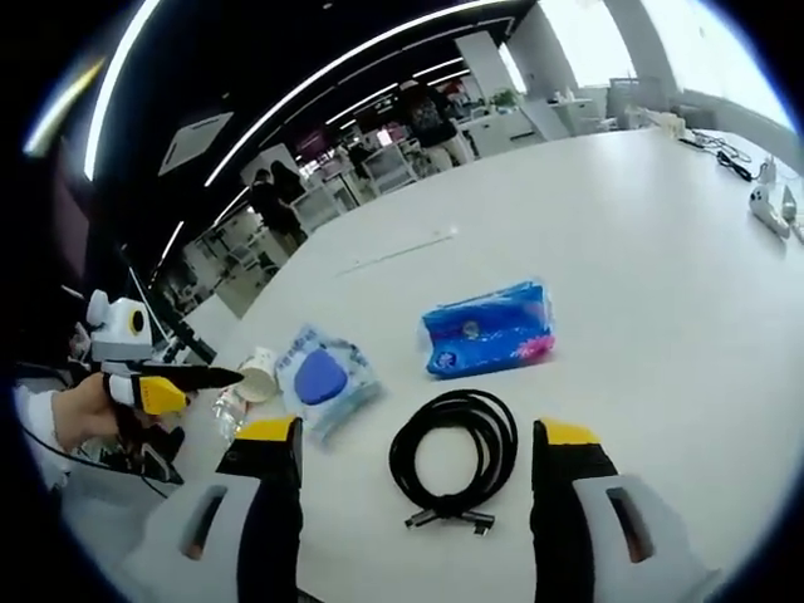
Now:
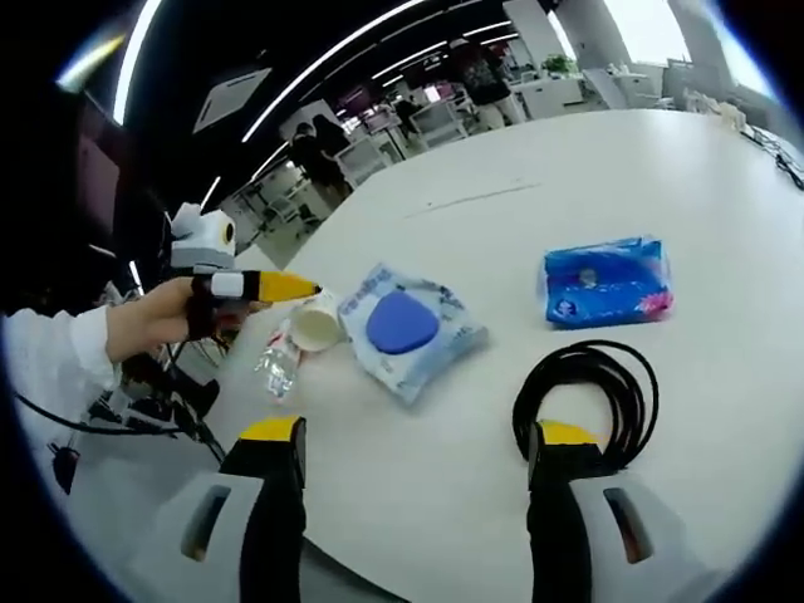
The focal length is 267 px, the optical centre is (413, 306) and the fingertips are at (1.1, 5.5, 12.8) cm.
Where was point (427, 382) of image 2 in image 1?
[331, 429]
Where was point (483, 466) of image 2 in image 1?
[371, 498]
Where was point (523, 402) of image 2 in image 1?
[398, 448]
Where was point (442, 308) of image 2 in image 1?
[350, 364]
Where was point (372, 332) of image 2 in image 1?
[298, 385]
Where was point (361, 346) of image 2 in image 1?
[289, 397]
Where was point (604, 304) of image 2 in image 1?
[480, 354]
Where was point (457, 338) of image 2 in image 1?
[357, 391]
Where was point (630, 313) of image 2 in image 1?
[507, 359]
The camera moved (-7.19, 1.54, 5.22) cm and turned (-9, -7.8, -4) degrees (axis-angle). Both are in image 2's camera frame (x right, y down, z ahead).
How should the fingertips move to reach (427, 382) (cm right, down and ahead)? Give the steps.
Match in image 1: (331, 429)
Lens distortion: too large to triangulate
Depth ≈ 25.1 cm
Right of the camera ≈ 1.3 cm
Down from the camera ≈ 7.4 cm
Offset = (right, down, depth) − fingertips = (1.3, 7.4, 25.1) − (1.1, 5.5, 12.8) = (0.2, 1.9, 12.3) cm
Would the fingertips close on that exact spot? no
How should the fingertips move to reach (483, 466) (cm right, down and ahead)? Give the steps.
Match in image 1: (371, 498)
Lens distortion: too large to triangulate
Depth ≈ 17.0 cm
Right of the camera ≈ 5.2 cm
Down from the camera ≈ 12.1 cm
Offset = (right, down, depth) − fingertips = (5.2, 12.1, 17.0) − (1.1, 5.5, 12.8) = (4.1, 6.6, 4.2) cm
Would the fingertips close on that exact spot? no
